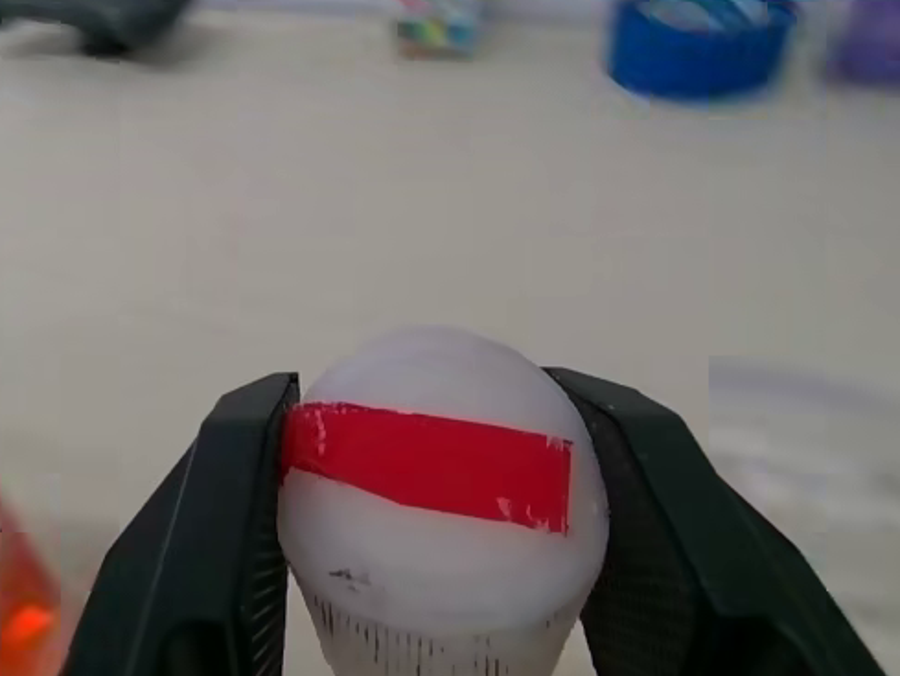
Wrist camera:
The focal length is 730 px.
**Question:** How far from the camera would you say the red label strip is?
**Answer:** about 7cm

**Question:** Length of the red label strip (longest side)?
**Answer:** about 3cm

